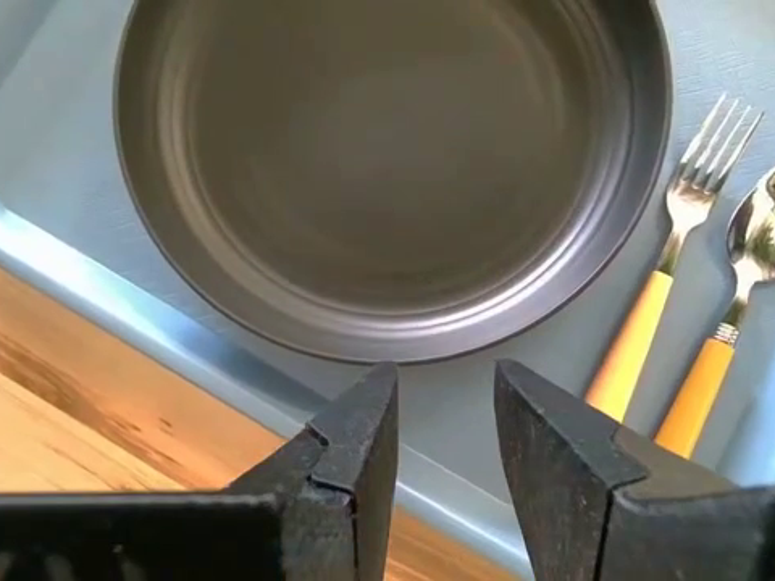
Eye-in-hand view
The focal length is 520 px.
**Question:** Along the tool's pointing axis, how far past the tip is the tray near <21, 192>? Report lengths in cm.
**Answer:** 17.8 centimeters

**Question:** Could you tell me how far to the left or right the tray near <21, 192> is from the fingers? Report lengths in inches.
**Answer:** Left: 8.3 inches

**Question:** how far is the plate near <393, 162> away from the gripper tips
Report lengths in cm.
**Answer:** 17.6 centimeters

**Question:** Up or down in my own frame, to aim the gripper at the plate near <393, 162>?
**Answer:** Up

